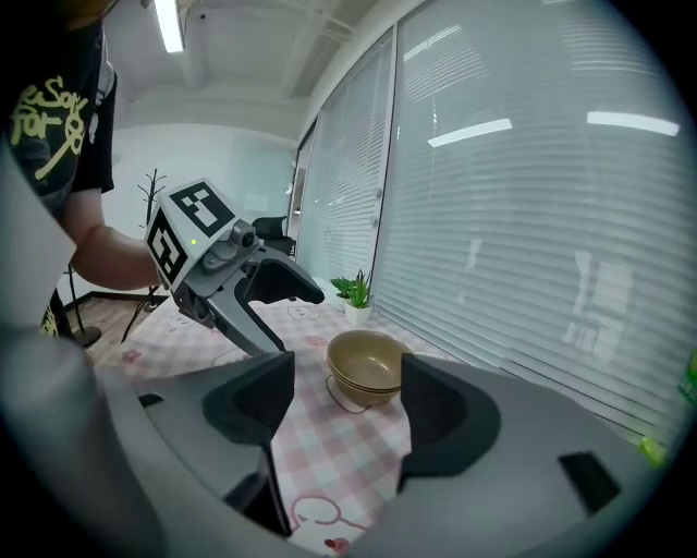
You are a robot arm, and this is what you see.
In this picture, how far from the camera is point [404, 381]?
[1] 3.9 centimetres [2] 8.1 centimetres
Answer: 2
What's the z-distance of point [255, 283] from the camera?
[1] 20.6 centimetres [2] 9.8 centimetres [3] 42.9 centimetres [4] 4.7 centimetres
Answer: 1
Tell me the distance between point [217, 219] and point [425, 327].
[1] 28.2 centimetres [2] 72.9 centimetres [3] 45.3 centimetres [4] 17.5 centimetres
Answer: 3
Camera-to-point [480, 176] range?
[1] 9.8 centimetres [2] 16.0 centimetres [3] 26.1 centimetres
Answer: 3
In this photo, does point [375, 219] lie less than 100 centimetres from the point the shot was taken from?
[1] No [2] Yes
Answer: 2
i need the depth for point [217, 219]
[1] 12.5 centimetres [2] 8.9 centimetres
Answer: 1
